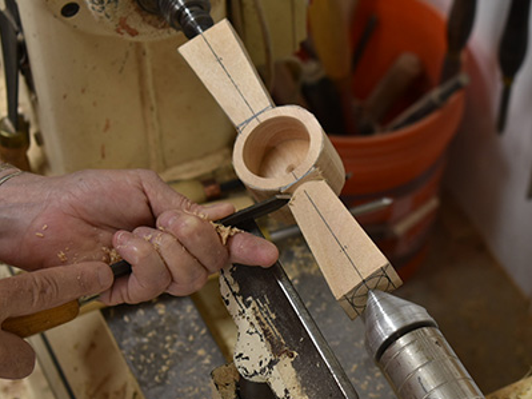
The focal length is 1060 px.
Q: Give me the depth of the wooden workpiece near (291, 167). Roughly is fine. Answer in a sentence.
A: I'd estimate 79cm.
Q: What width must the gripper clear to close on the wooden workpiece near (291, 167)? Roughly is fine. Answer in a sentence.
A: My estimate is 7cm.
